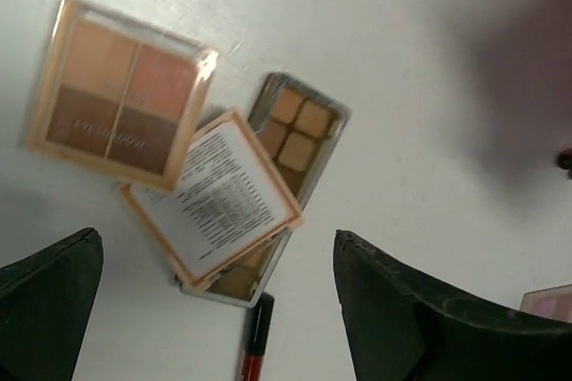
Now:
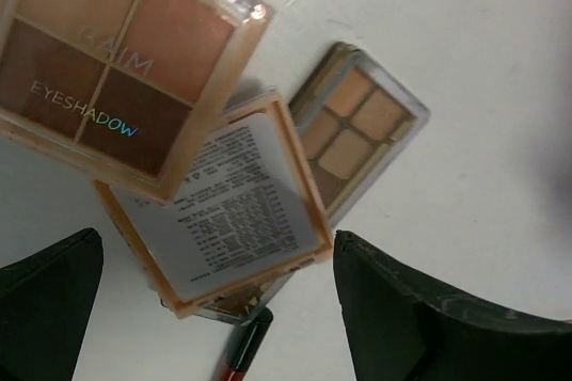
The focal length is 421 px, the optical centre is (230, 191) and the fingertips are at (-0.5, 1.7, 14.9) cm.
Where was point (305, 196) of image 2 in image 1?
[271, 179]
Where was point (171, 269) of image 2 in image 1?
[183, 251]
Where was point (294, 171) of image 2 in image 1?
[258, 161]
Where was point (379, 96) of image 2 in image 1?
[310, 105]
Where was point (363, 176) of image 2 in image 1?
[316, 167]
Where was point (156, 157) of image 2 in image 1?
[160, 161]
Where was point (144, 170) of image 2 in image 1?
[153, 171]
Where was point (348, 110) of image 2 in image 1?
[290, 118]
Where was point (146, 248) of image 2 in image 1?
[162, 235]
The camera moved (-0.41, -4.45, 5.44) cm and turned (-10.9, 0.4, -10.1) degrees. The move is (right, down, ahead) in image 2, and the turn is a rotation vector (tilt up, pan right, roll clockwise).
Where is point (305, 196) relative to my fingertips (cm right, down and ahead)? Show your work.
Match in image 1: (271, 179)
Lens distortion: small
Without the rotation = (271, 179) rotated by (10.9, -0.4, 10.1) degrees = (278, 105)
Parallax in y = 105 − 196 = -91 px
Pixels from centre = 105 − 191 = -86 px
Depth = (focal length × move down − pixels from centre × move ahead) ÷ parallax = (421 × (-4.45) − (-86) × 5.44) ÷ (-91) = (-1873.45 − (-467.84)) ÷ (-91) = -1405.61 ÷ (-91) = 15.4 cm
Right of the camera = (x − centre x) × depth ÷ focal length = (305 − 230) × 15.4 ÷ 421 = 2.7 cm
Down from the camera = (y − centre y) × depth ÷ focal length = (196 − 191) × 15.4 ÷ 421 = 0.2 cm
From the fingertips = (right, down, depth) − fingertips = (2.7, 0.2, 15.4) − (-0.5, 1.7, 14.9) = (3.2, -1.5, 0.5) cm
Would the fingertips close on that exact spot? maybe
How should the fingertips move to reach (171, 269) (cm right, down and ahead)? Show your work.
Match in image 1: (183, 251)
Lens distortion: small
Without the rotation = (183, 251) rotated by (10.9, -0.4, 10.1) degrees = (178, 162)
Parallax in y = 162 − 269 = -107 px
Pixels from centre = 162 − 191 = -29 px
Depth = (focal length × move down − pixels from centre × move ahead) ÷ parallax = (421 × (-4.45) − (-29) × 5.44) ÷ (-107) = (-1873.45 − (-157.76)) ÷ (-107) = -1715.69 ÷ (-107) = 16.0 cm
Right of the camera = (x − centre x) × depth ÷ focal length = (171 − 230) × 16.0 ÷ 421 = -2.2 cm
Down from the camera = (y − centre y) × depth ÷ focal length = (269 − 191) × 16.0 ÷ 421 = 3.0 cm
From the fingertips = (right, down, depth) − fingertips = (-2.2, 3.0, 16.0) − (-0.5, 1.7, 14.9) = (-1.7, 1.3, 1.1) cm
Would the fingertips close on that exact spot? maybe
